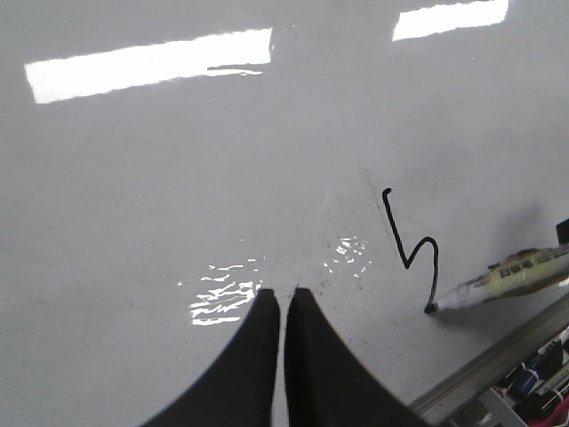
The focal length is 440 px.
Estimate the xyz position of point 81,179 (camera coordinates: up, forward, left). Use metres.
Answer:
(0.008, 0.210, 0.097)

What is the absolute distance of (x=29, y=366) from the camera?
19.0 cm

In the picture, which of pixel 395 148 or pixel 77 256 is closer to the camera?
pixel 77 256

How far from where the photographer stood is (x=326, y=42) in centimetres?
28.7

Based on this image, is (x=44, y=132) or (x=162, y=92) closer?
(x=44, y=132)

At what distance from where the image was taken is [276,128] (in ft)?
0.852

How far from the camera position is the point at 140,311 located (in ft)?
0.693

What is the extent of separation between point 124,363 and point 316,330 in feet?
0.489

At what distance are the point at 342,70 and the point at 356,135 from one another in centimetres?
4.4

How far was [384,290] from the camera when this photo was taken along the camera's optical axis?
272 mm

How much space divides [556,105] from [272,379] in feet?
1.312

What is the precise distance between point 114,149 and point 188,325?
9.5 centimetres

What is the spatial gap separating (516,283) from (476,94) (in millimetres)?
153

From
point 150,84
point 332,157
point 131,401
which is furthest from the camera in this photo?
point 332,157

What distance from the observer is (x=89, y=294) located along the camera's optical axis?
204 millimetres

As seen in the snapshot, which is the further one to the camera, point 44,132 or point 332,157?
point 332,157

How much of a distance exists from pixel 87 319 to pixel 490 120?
30.8 cm

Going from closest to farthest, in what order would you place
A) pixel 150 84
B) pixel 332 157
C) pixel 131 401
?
pixel 131 401, pixel 150 84, pixel 332 157

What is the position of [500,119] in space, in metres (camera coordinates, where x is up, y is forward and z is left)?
(0.060, 0.347, -0.169)

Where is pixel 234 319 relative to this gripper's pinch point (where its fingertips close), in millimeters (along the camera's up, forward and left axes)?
(-32, 113, 26)

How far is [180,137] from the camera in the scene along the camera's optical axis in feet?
0.767

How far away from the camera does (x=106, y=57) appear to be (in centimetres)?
22.4

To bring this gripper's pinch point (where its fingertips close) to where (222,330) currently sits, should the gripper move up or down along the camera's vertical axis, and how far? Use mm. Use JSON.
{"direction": "down", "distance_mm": 36}

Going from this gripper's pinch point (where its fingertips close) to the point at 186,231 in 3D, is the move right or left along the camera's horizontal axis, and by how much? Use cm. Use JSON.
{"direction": "left", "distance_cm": 5.1}

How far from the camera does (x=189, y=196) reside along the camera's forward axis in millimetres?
231

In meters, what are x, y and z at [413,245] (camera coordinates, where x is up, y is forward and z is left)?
(-0.032, 0.289, -0.085)

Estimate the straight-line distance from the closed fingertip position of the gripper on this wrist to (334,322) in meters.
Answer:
0.145
